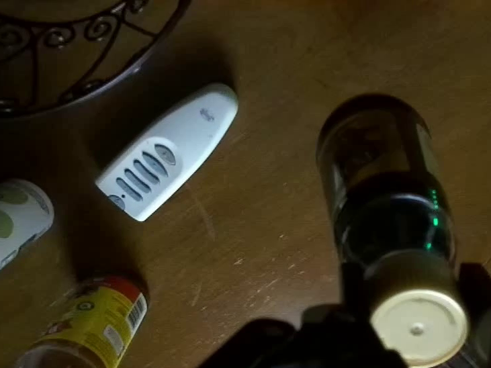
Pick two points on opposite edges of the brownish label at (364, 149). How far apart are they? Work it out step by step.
True span ≈ 3.9 cm
Edge pixels: (323, 170), (400, 133)
Span in the image = √((400 − 323)² + (170 − 133)²) = 85 px
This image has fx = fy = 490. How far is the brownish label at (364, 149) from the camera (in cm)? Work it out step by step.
Depth = focal length × true span ÷ span in the image = 490 × 3.9 ÷ 85 = 22.5 cm
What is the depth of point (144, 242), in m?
0.434
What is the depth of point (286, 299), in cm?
46.2
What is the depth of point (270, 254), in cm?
44.1
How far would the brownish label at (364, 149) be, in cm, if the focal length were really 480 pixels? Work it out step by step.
Depth = focal length × true span ÷ span in the image = 480 × 3.9 ÷ 85 = 22.0 cm
